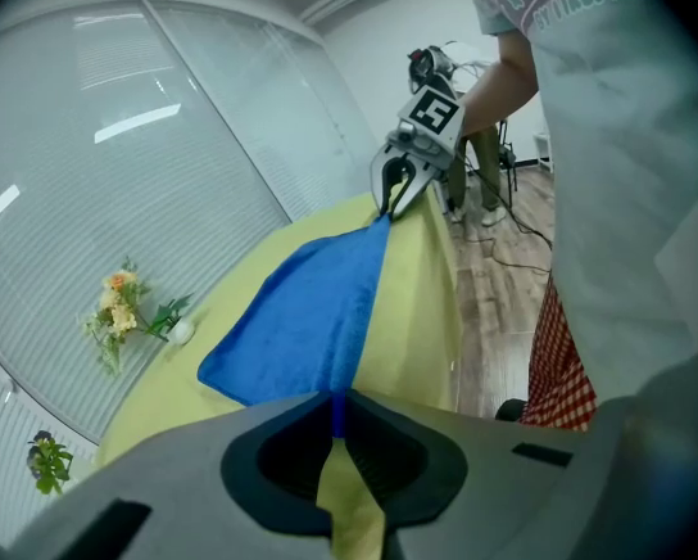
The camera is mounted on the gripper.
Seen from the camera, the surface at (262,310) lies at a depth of 24 cm.
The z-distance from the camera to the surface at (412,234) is 25 cm.
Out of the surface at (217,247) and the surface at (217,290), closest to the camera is the surface at (217,290).
